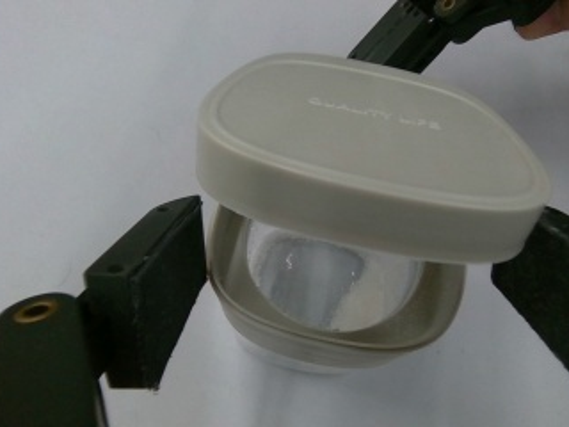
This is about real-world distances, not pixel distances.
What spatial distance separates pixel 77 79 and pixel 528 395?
32.6cm

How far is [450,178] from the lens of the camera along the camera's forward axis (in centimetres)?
6.5

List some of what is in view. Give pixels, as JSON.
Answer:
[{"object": "grey lid", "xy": [361, 152]}, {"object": "clear container", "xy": [326, 301]}]

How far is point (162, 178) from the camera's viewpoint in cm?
23.2

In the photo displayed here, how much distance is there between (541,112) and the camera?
26.4cm

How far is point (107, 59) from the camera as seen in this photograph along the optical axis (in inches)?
10.71

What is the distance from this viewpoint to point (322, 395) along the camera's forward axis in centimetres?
18.3

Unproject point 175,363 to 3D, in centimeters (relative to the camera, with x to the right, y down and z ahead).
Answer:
(-5.2, 7.2, 18.8)

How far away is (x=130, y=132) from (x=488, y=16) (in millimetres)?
204

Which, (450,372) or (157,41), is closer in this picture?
(450,372)

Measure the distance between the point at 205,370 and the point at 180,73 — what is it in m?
0.192

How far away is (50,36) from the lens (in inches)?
11.00

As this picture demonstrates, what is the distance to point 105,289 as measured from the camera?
0.225 feet

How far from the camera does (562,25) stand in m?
0.146

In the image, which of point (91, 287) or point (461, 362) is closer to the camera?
point (91, 287)

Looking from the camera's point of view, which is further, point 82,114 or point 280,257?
point 82,114

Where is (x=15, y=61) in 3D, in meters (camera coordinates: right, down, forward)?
(-0.179, -0.101, 0.268)

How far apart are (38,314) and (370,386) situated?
6.25 inches
